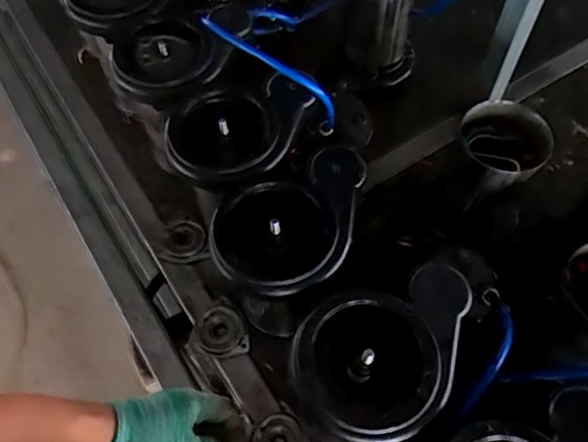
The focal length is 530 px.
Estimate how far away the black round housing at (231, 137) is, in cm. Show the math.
Edges: (164, 151), (318, 107)
Real size ≈ 16.1 cm
Size in pixels = √((318 - 164)² + (151 - 107)²) = 160 px
Depth = focal length × real size / size in pixels = 530 × 16.1 / 160 = 53.3 cm
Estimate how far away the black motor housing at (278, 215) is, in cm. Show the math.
Edges: (211, 255), (366, 173)
Real size ≈ 16.1 cm
Size in pixels = √((366 - 211)² + (255 - 173)²) = 175 px
Depth = focal length × real size / size in pixels = 530 × 16.1 / 175 = 48.8 cm
